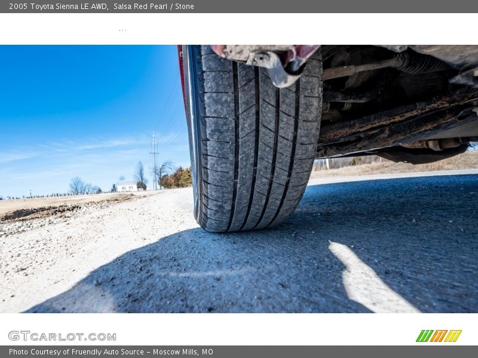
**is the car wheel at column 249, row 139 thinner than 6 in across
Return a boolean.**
False

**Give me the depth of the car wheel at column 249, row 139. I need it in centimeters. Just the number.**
53.5

